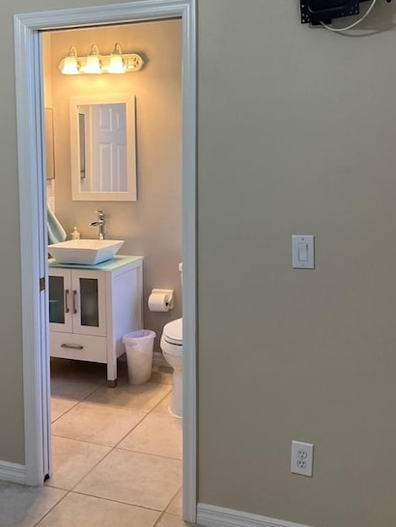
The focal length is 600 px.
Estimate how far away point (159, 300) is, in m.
3.912
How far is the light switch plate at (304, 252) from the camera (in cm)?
210.5
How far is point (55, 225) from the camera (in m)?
4.109
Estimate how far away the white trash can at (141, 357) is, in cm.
372.1
